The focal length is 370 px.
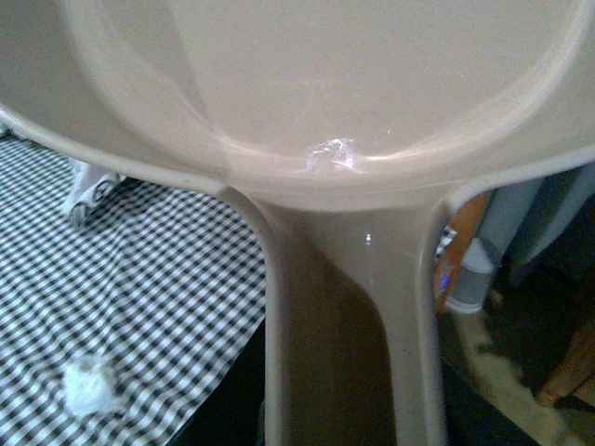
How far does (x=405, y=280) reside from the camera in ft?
0.230

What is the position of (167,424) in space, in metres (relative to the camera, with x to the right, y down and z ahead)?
(-0.128, 0.193, 0.363)

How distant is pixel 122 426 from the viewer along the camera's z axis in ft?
1.191

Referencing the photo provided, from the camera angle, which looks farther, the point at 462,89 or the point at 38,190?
the point at 38,190

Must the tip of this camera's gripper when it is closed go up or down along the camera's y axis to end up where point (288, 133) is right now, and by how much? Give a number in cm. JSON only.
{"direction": "up", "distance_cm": 5.8}

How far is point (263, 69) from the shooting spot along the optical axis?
0.142 metres

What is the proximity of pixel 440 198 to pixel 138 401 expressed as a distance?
0.405 meters

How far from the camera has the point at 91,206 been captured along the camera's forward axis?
58.5cm

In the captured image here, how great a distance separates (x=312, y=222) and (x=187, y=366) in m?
0.376

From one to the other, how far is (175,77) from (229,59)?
0.024 metres

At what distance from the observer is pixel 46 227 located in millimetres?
601

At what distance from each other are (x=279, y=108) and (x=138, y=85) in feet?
0.193

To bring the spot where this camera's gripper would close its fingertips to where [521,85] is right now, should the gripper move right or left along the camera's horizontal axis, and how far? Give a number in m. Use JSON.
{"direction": "right", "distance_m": 0.073}

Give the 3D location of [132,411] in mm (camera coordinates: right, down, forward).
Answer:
(-167, 185, 372)

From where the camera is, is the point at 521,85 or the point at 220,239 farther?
the point at 220,239

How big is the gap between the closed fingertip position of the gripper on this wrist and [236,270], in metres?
0.418

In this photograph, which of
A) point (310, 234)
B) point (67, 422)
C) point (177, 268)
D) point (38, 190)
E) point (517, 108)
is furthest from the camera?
point (38, 190)

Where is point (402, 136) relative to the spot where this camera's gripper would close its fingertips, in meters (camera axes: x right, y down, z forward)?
(0.030, -0.056, 0.036)

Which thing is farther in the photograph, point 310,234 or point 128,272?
point 128,272

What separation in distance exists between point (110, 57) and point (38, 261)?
0.517 meters

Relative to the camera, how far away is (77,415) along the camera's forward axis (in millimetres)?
371

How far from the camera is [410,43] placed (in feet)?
0.443

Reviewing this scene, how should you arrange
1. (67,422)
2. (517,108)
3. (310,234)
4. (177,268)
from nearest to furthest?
1. (310,234)
2. (517,108)
3. (67,422)
4. (177,268)

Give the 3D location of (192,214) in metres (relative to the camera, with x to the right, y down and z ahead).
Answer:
(-0.168, -0.023, 0.599)

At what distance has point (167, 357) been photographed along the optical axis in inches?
16.38

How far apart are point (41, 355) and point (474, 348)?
1.099 meters

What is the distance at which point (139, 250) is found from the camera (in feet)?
1.797
